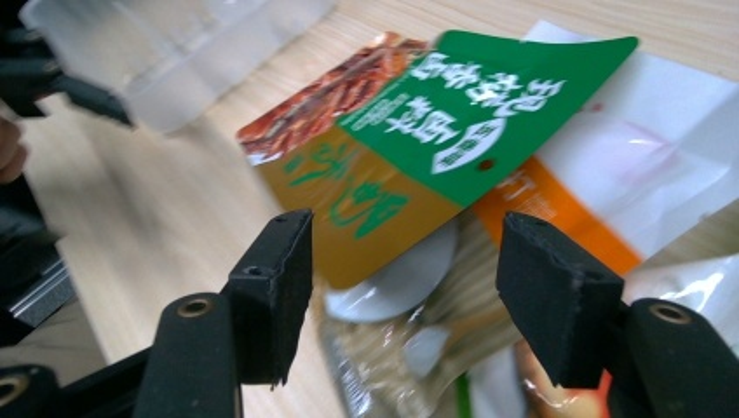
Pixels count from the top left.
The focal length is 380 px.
[request] What is the Euclidean distance between the point at (736,176) and the glossy green-and-gold snack pouch near (419,148)?
[reply] approx 11.6cm
[request] How far off is the glossy green-and-gold snack pouch near (419,148) from whoever took this picture?
[reply] Approximately 19.0cm.
[request] Along the camera's viewing axis, how much farther is the point at (321,272) than the point at (637,307)?
[reply] Around 9.1cm deeper.
[request] Tell me the distance from the camera to the point at (168,293).
[reply] Maybe 25.0cm.
[request] Estimate the real-world distance between the point at (567,392) and the point at (168,293).
[reply] Looks like 23.5cm.
